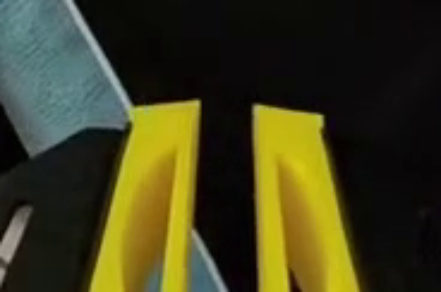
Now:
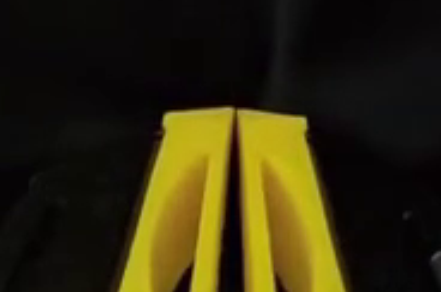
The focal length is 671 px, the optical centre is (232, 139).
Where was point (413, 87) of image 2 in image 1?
out of view
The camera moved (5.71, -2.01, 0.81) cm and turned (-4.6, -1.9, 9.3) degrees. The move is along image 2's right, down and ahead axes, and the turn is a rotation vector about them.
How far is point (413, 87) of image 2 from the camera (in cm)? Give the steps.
Same point in image 1: out of view, so can't triangulate
Estimated depth: about 16.3 cm
